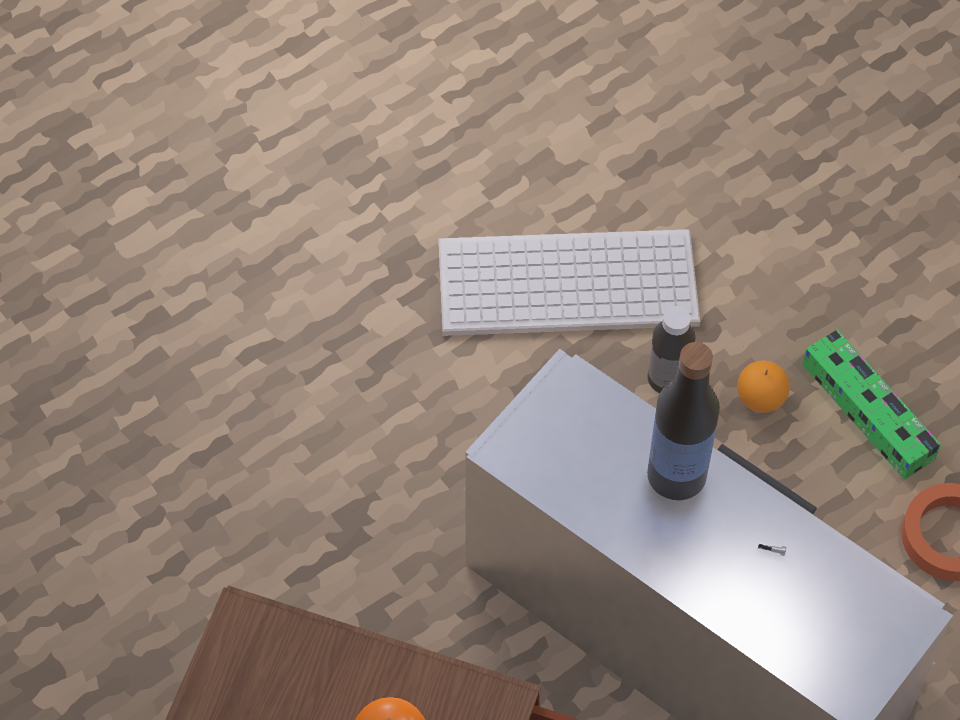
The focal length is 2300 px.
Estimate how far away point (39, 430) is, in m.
2.624
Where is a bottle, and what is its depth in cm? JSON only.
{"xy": [668, 346], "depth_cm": 256.7}
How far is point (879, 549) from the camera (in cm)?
255.1
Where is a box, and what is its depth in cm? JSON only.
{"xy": [871, 404], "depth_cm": 260.2}
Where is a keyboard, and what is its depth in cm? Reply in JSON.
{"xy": [565, 281], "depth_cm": 270.9}
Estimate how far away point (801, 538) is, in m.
2.275
